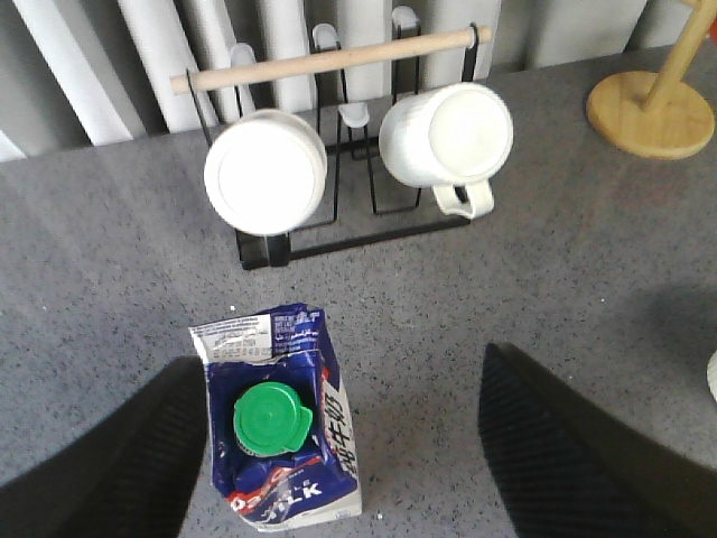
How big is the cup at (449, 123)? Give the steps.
True size ~ 8.1 cm
Endpoints: (430, 186), (462, 83)
Apparent size = sqrt((462 - 430)**2 + (186 - 83)**2) = 108 px
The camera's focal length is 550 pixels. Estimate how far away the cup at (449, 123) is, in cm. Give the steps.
Distance = focal length * true size / apparent size = 550 * 8.1 / 108 = 41.2 cm
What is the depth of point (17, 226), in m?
0.558
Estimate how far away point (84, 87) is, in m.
0.559
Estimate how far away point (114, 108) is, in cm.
58.4
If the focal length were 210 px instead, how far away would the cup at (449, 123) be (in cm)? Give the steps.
Distance = focal length * true size / apparent size = 210 * 8.1 / 108 = 15.8 cm
